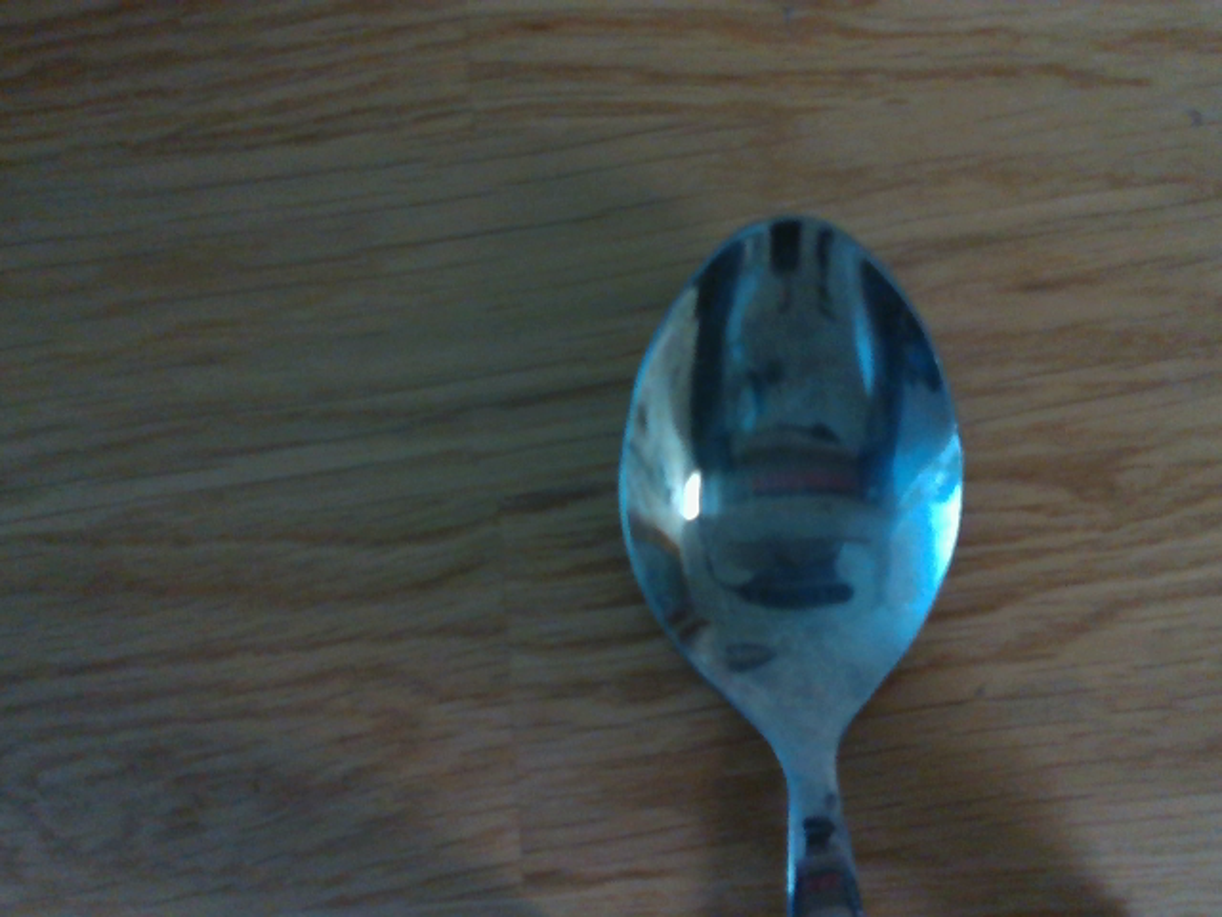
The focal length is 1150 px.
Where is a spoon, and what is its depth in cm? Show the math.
Position in the image: (791, 467)
Edges: (624, 534), (936, 591)
Span in pixels = √((936 - 624)² + (591 - 534)²) = 317 px
Real span ≈ 3.5 cm
Distance from the camera = focal length · real span / span in pixels = 1150 · 3.5 / 317 = 12.7 cm
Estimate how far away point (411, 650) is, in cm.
14.5
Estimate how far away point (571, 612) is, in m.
0.146
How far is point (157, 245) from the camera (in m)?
0.151
